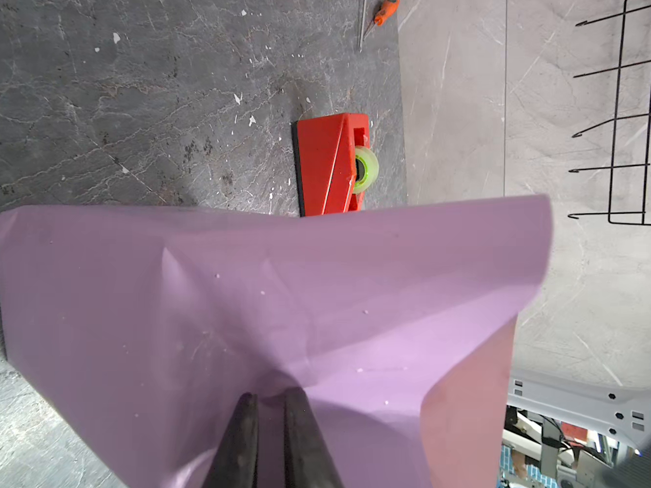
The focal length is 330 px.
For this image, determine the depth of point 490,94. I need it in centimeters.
about 70.0 cm

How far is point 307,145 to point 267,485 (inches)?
about 12.6 in

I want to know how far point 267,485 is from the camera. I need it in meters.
about 0.077 m

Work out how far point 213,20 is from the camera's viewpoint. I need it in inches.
about 10.0 in

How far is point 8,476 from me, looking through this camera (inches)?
about 5.9 in

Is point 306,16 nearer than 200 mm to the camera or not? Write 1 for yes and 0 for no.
0

